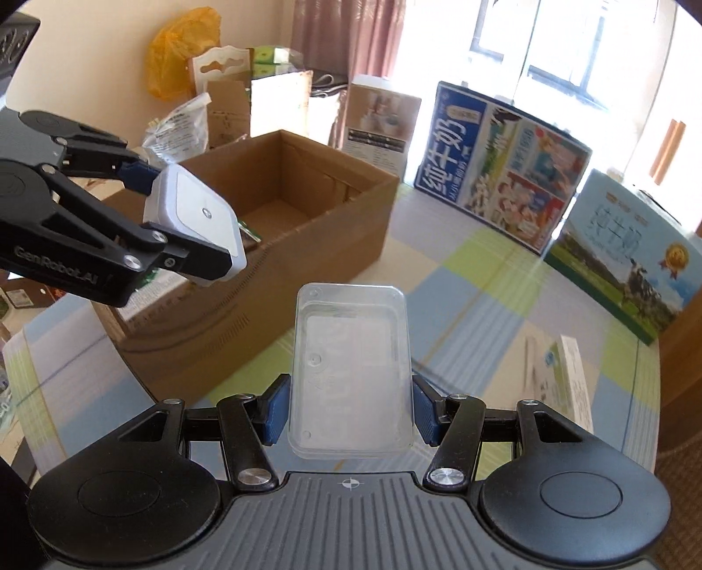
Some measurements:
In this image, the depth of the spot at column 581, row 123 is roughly 193.9 centimeters.
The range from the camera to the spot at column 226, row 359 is 29.0 centimeters.
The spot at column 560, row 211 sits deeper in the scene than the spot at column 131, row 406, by 18.3 centimeters.
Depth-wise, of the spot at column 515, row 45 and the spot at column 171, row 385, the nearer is the spot at column 171, row 385.
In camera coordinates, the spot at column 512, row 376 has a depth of 35.1 centimeters.
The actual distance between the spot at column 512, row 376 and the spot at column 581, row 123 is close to 284.7 centimeters.
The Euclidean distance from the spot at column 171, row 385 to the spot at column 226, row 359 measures 6.1 centimeters.
